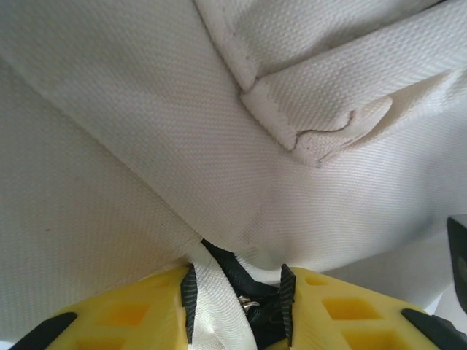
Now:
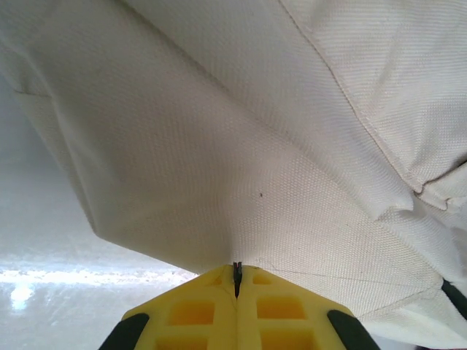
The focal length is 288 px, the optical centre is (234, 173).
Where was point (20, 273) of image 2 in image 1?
out of view
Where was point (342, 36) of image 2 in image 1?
out of view
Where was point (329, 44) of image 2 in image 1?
out of view
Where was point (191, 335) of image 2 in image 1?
on the gripper
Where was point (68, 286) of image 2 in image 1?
out of view
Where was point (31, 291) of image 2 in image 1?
out of view
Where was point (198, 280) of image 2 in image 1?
on the gripper
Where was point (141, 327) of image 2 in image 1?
on the gripper
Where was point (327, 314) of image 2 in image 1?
on the gripper
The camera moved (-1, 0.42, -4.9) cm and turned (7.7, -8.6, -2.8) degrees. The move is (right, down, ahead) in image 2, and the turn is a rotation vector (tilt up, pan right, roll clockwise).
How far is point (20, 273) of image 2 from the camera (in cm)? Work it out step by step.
In image 1: out of view, so can't triangulate
Estimated depth ~ 11.4 cm
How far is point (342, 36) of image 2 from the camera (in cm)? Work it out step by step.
In image 1: out of view, so can't triangulate
Estimated depth ~ 8.6 cm
